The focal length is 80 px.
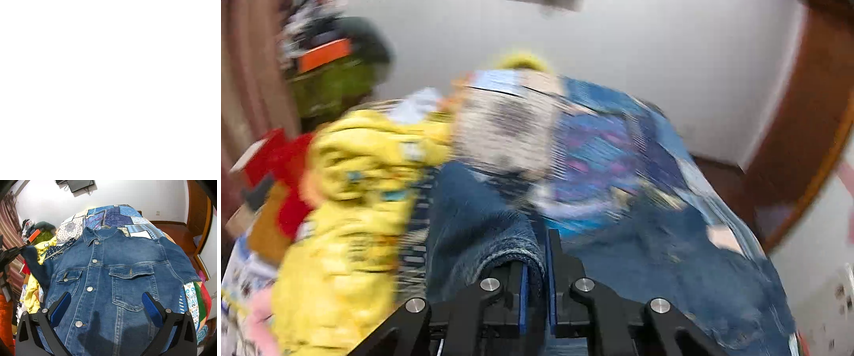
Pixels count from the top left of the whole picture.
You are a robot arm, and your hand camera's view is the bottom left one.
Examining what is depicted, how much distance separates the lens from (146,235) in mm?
345

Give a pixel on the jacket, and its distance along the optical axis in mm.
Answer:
(122, 264), 272 mm

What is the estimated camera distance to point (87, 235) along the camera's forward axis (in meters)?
0.362

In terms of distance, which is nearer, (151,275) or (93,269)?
(151,275)

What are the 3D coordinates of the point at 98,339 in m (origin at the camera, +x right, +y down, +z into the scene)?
(-0.014, 0.126, 0.112)

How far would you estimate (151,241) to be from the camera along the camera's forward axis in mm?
291

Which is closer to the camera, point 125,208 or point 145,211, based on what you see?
point 125,208

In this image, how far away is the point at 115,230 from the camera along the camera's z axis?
34.3 cm

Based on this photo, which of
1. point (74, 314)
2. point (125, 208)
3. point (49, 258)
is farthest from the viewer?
point (125, 208)

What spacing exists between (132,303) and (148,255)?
6.96 inches

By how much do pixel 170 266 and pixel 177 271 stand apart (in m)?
0.028

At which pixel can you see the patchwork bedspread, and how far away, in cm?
[118, 215], 53.9 cm

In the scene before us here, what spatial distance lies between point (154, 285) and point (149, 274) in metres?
0.039

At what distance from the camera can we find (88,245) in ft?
1.153

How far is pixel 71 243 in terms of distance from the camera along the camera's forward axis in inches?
20.24

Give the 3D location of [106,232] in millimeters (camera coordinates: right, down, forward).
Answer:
(1, -170, 362)

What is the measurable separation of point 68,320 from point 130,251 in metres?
0.295

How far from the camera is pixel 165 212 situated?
1.066 meters

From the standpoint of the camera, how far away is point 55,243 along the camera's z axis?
0.581 m
